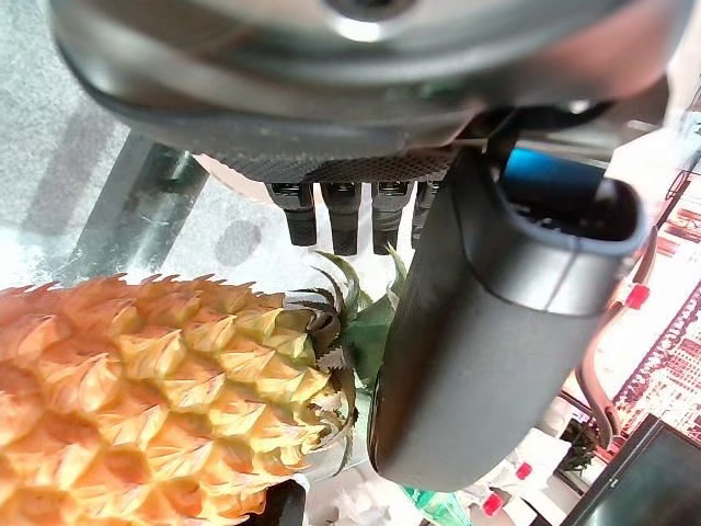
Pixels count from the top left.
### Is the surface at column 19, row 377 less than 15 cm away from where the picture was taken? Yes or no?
Yes

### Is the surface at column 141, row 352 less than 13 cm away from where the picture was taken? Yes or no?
Yes

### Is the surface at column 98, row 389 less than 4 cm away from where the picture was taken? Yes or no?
No

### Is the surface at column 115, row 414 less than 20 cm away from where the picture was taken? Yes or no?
Yes

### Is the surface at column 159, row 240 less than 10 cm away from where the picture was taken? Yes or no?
No

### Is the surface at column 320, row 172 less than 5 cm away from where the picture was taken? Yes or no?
No

